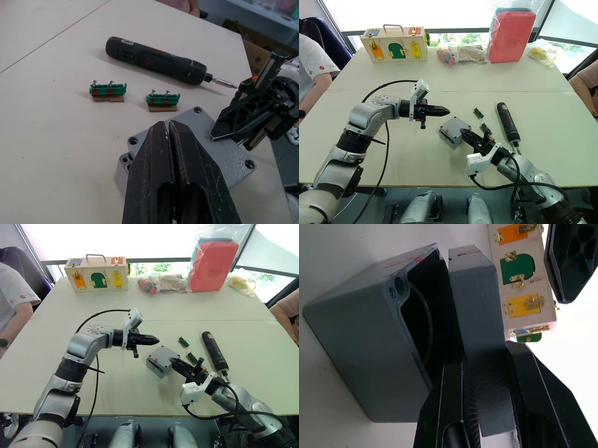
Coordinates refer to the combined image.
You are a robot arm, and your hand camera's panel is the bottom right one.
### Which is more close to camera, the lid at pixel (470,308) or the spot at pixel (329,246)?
The lid at pixel (470,308) is closer to the camera.

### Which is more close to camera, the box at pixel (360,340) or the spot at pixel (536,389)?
The spot at pixel (536,389) is closer to the camera.

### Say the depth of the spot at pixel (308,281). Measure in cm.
Roughly 10cm from the viewpoint.

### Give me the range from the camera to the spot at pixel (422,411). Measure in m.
I'd say 0.07m.

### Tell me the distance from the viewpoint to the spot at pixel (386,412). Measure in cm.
That's 12cm.

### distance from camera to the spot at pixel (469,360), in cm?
Close to 9cm.

